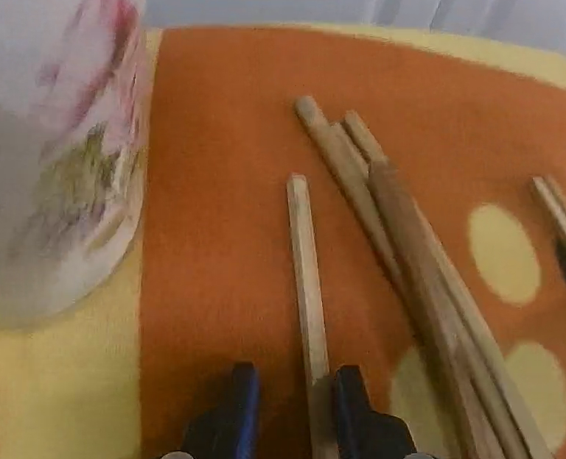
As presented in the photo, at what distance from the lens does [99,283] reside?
5.24 inches

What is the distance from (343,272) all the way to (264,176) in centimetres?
4.5

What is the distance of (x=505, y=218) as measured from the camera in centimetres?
16.8

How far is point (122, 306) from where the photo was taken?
0.433 feet

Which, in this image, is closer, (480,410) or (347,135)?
(480,410)

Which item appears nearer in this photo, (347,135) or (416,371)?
(416,371)

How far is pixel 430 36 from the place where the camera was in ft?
0.743

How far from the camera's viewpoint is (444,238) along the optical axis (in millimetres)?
159

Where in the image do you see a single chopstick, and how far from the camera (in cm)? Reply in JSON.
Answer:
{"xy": [311, 299], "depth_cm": 13.8}

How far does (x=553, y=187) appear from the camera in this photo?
18.0 centimetres

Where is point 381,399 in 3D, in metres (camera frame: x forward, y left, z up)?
(0.127, -0.029, -0.050)

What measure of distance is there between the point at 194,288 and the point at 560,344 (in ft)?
0.436

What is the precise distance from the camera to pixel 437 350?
131 mm

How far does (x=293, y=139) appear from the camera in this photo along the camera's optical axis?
173 mm

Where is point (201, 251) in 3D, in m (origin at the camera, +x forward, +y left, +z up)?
(0.145, 0.026, -0.007)

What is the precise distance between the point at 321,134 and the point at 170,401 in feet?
0.359

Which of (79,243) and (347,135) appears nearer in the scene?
(79,243)
